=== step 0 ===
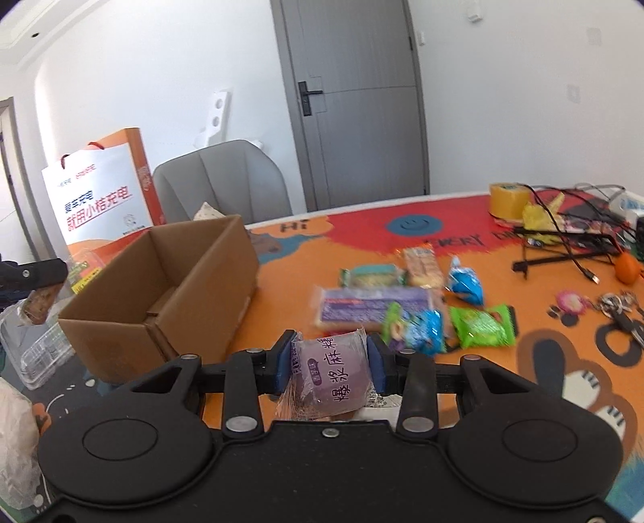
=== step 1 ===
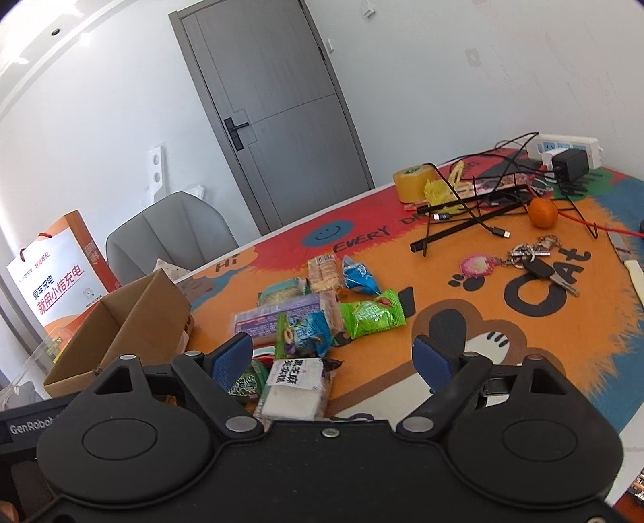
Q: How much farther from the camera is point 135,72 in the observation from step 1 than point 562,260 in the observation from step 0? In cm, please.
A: 105 centimetres
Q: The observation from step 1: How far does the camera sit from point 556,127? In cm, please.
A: approximately 49 centimetres
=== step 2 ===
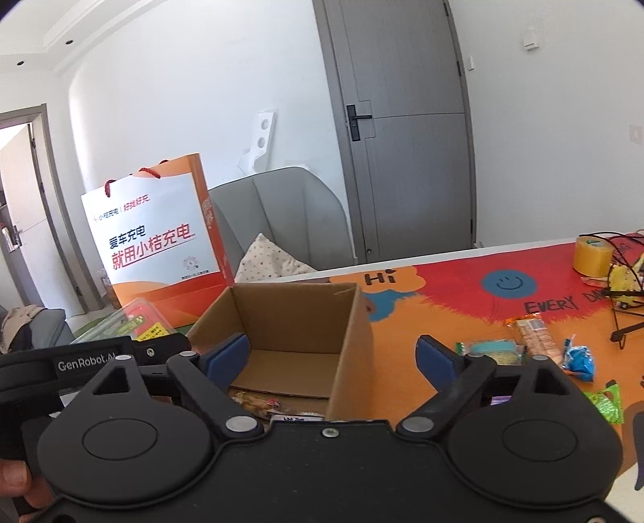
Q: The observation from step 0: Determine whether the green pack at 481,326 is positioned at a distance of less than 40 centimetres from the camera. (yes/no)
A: yes
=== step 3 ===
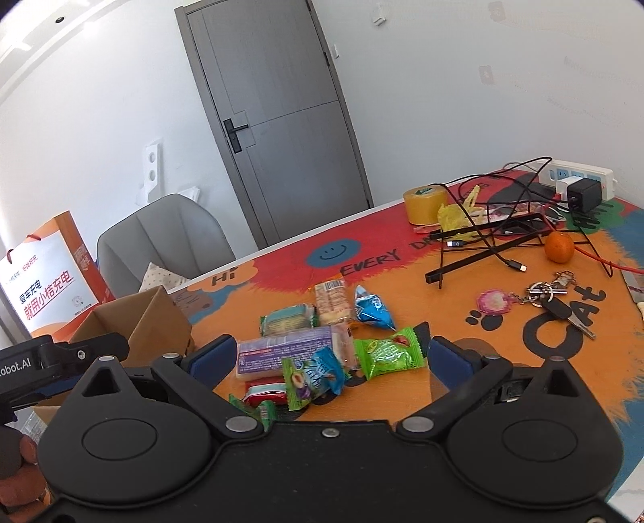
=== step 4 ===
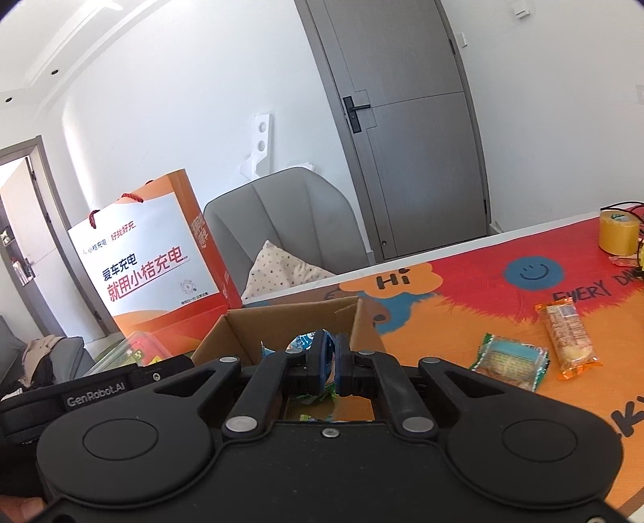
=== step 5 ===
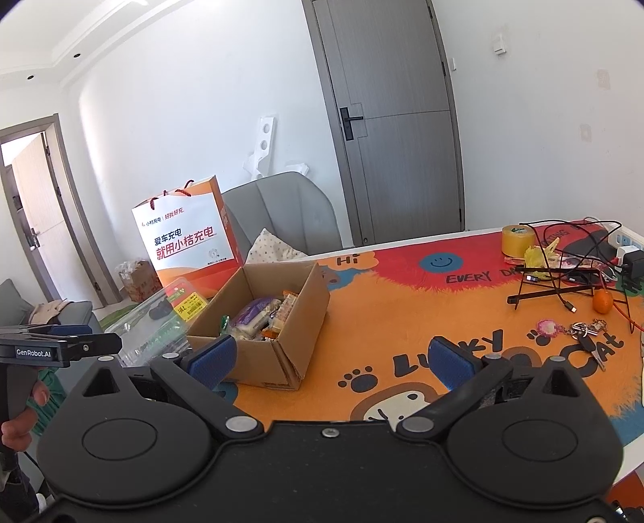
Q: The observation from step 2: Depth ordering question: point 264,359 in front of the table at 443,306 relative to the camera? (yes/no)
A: yes
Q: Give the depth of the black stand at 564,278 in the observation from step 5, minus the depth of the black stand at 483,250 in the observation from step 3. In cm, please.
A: 7 centimetres
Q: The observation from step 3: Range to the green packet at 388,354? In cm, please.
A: approximately 25 centimetres
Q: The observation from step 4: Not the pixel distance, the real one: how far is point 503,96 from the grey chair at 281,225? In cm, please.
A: approximately 124 centimetres
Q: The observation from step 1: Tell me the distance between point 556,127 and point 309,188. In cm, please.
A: approximately 168 centimetres
